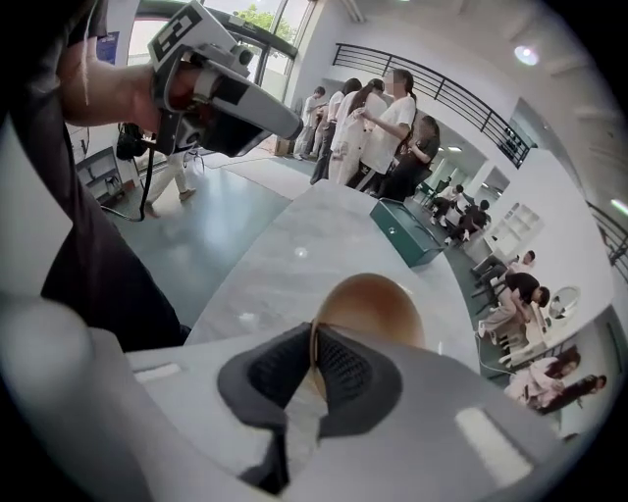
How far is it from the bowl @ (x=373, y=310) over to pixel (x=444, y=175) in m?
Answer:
5.85 meters.
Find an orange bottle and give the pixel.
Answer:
I can't see the orange bottle here.
